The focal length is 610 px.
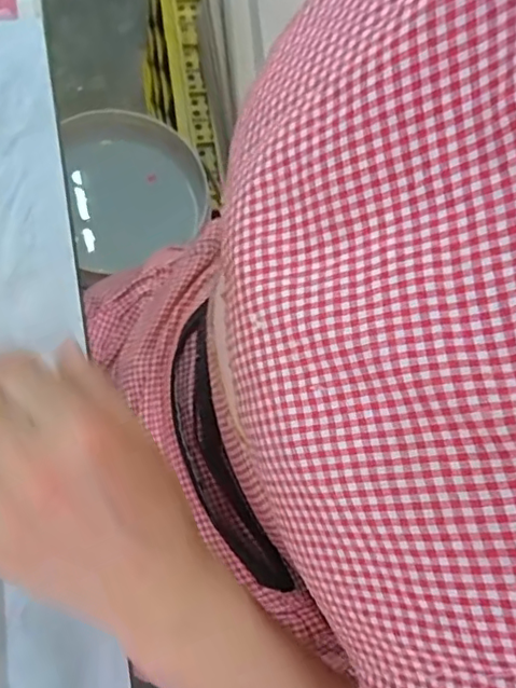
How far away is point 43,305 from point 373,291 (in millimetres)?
277

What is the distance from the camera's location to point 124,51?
136.4cm

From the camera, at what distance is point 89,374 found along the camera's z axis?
10.59 inches

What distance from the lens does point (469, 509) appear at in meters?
0.159

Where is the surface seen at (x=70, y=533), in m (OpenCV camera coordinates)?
(-0.072, 0.072, 0.214)

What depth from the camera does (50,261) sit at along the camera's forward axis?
0.411 m

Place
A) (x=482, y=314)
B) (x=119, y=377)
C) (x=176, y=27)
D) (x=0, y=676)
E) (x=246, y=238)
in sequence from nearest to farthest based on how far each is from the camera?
1. (x=482, y=314)
2. (x=246, y=238)
3. (x=0, y=676)
4. (x=119, y=377)
5. (x=176, y=27)

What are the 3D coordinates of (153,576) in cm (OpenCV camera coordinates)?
(-4.2, 9.2, 22.7)

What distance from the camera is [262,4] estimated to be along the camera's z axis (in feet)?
2.444

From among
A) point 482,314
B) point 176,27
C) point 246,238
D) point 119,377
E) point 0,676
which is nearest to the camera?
point 482,314

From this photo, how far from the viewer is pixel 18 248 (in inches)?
16.18

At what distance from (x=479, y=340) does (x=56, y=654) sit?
29.3 centimetres

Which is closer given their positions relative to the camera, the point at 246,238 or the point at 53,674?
the point at 246,238

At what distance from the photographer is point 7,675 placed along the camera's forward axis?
310mm

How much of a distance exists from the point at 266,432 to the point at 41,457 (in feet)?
0.275

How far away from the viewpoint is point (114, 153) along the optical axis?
34.65 inches

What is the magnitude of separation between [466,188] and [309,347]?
58mm

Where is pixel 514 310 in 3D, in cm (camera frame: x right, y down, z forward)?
(6.1, -0.7, 17.0)

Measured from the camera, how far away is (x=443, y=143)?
0.610 ft

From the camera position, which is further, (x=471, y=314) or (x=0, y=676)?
(x=0, y=676)

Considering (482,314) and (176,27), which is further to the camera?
(176,27)

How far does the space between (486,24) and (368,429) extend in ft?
0.349

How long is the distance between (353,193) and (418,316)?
1.70 inches
